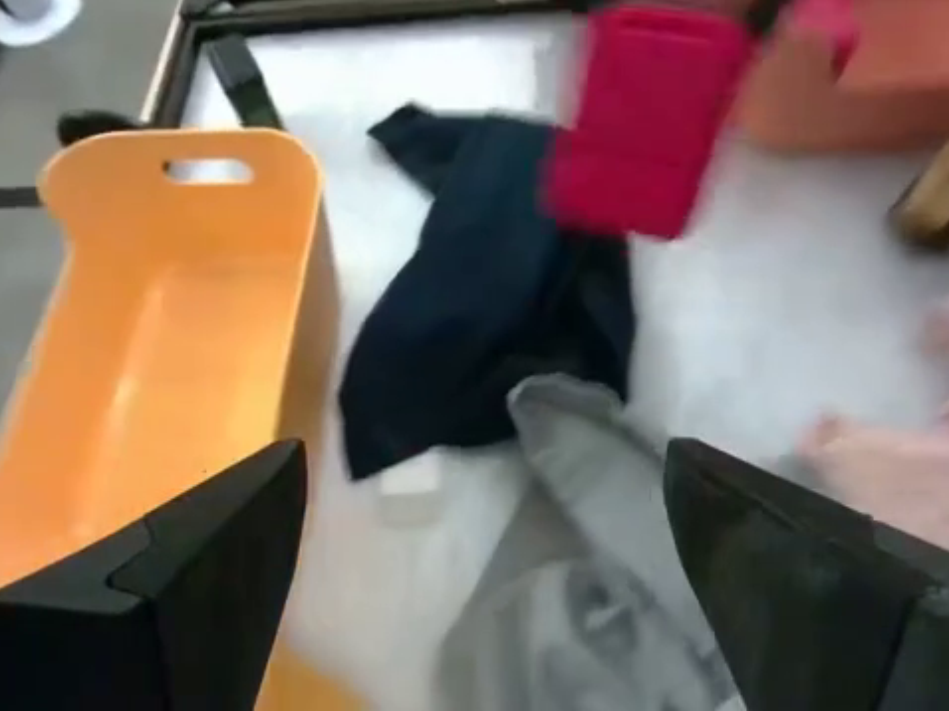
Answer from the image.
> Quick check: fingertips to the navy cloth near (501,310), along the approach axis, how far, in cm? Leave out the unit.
30.2
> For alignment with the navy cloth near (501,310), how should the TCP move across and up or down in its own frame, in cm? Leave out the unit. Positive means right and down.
[+3.2, +5.6]
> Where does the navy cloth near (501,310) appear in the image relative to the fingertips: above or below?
above
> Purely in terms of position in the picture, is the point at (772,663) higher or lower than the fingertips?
lower
